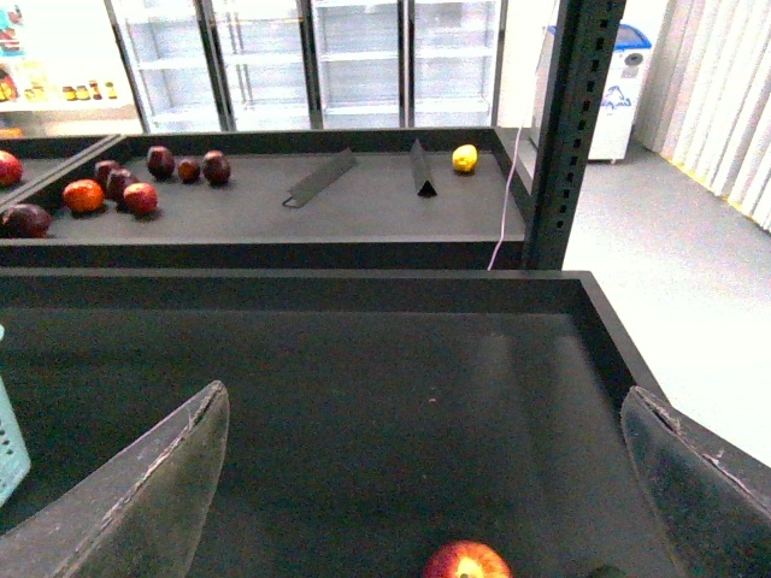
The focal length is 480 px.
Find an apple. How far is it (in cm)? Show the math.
Pixel: (459, 559)
Edges: (430, 559), (501, 559)
Apparent span = 501 - 430 = 71 px
Actual span ≈ 6.1 cm
Depth = focal length × actual span / apparent span = 480 × 6.1 / 71 = 41.2 cm
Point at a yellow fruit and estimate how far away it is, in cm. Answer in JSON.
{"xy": [464, 157], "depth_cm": 132.3}
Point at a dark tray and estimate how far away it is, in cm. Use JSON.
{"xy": [416, 412], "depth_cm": 63.0}
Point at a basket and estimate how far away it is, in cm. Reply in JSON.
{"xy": [15, 458], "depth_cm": 50.2}
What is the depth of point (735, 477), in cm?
7.2
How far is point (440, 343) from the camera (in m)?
0.743
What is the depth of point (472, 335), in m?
0.758
